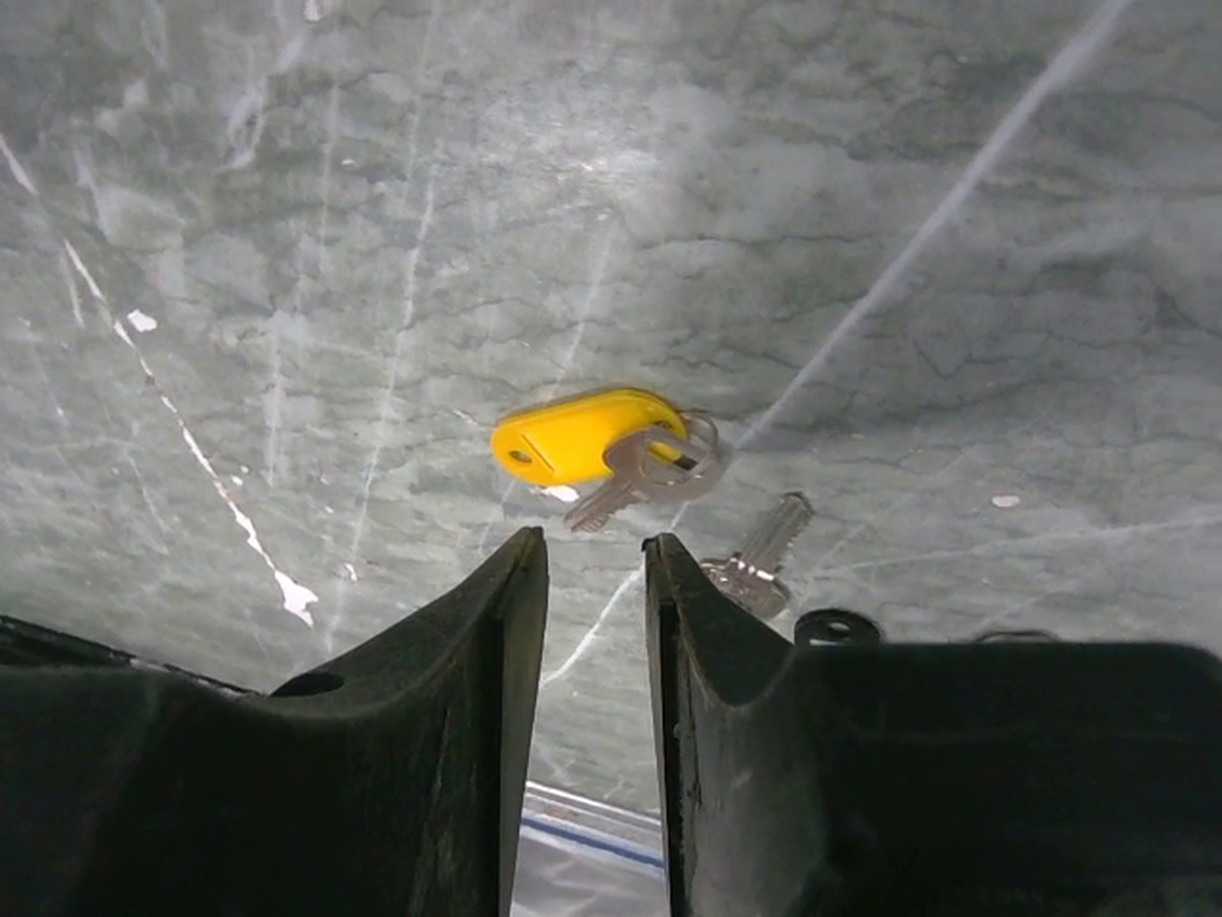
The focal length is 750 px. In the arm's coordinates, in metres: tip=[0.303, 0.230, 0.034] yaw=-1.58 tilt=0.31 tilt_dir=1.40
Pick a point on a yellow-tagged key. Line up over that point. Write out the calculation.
Yellow-tagged key: pixel (554, 444)
Going straight down, the gripper lands at: (641, 461)
Error right in the picture ~ -0.021 m
Error up in the picture ~ -0.002 m
Picture right, in the arm's axes = (cos(yaw), sin(yaw)) = (cos(-1.58), sin(-1.58)) = (-0.009, -1.000)
Picture up, in the arm's axes = (-sin(yaw), cos(yaw)) = (1.000, -0.009)
Move = error right * picture right + error up * picture up = -0.021 * (-0.009, -1.000) + (-0.002) * (1.000, -0.009) = (-0.002, 0.021) m
New position = tip + move = (0.303, 0.230) + (-0.002, 0.021) = (0.301, 0.251) m
Distance to move = sqrt((-0.002)**2 + 0.021**2) = 0.021 m
Already lined up (within 0.02 m)? 0.021 >= 0.02, so no
